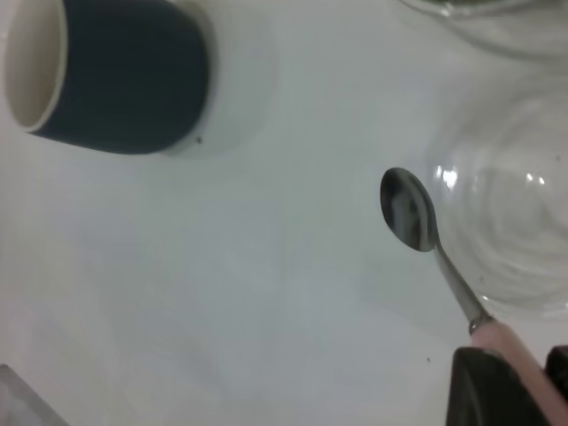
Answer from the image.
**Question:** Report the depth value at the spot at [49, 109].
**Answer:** 314 mm.

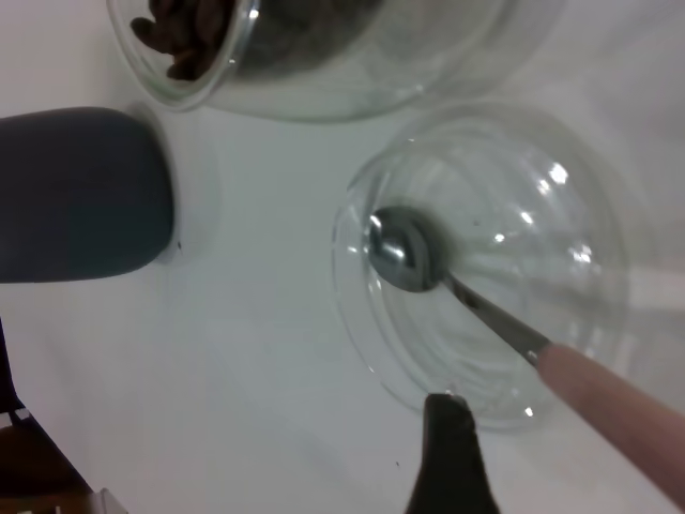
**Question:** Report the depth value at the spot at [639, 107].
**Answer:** 145 mm.

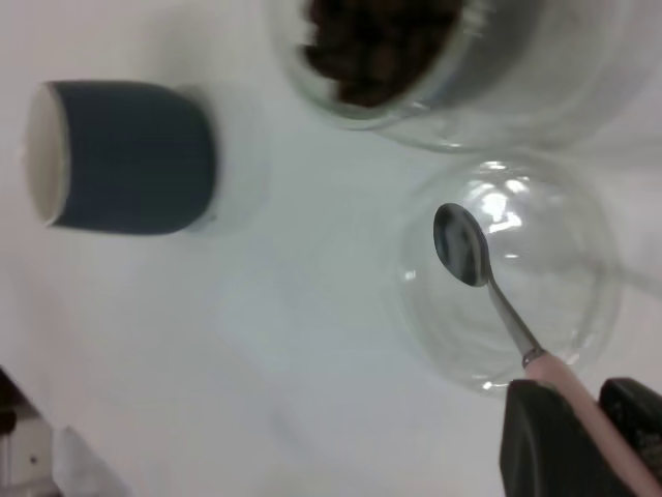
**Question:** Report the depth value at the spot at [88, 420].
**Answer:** 590 mm.

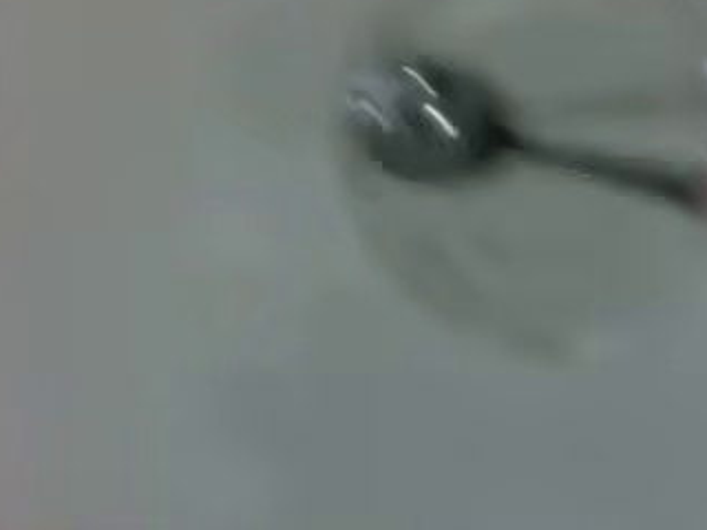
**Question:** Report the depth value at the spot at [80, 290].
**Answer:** 354 mm.

